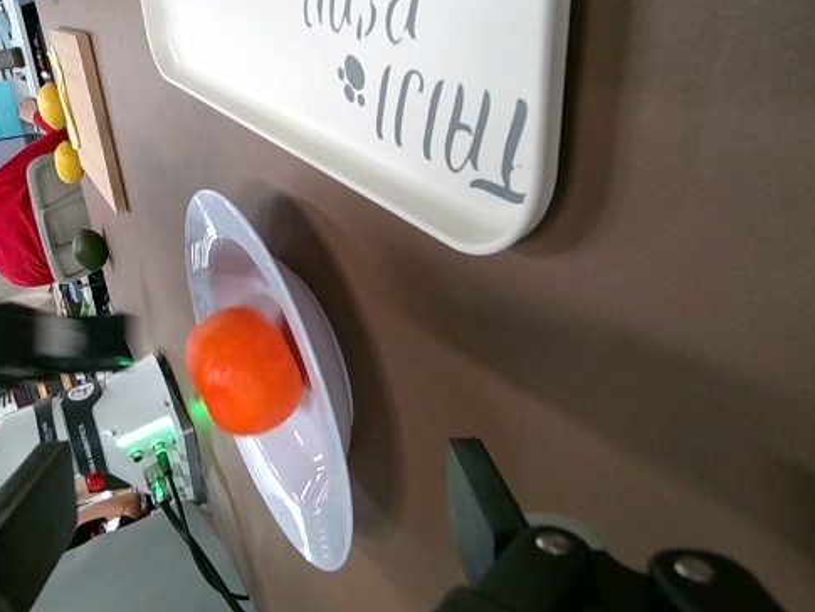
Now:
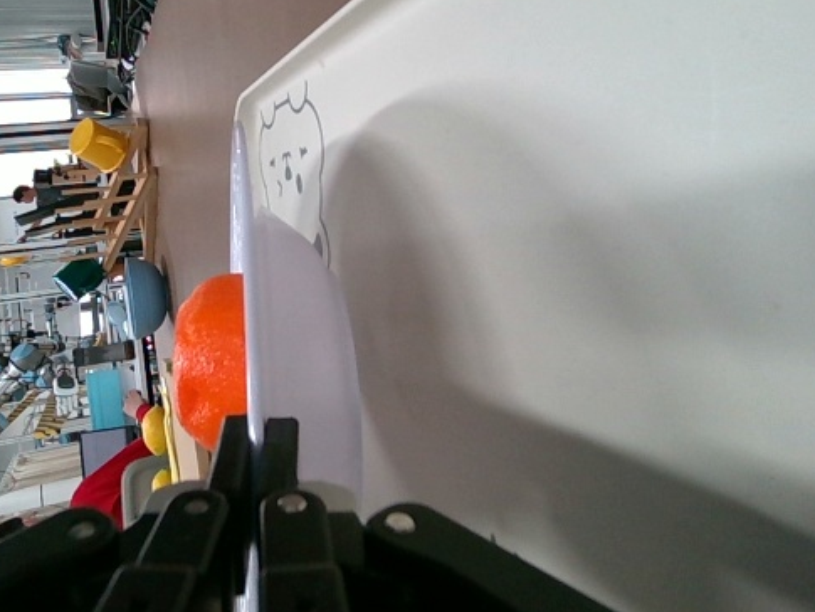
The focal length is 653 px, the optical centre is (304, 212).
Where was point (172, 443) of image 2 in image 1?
[68, 107]
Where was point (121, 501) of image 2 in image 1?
[29, 194]
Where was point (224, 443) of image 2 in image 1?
on the gripper
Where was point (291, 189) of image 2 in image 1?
out of view
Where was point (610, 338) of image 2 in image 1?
out of view
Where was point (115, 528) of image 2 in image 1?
on the gripper
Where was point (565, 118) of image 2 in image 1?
out of view
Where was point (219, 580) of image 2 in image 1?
on the gripper
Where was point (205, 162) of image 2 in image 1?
out of view
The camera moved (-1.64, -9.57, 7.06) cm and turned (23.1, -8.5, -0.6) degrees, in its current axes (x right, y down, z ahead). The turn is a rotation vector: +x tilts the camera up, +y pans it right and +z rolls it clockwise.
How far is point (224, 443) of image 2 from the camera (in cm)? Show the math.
Match in image 1: it moves with the camera, so can't triangulate
Depth ≈ 14.5 cm
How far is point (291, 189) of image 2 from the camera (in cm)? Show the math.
Match in image 1: out of view, so can't triangulate
Depth ≈ 35.6 cm
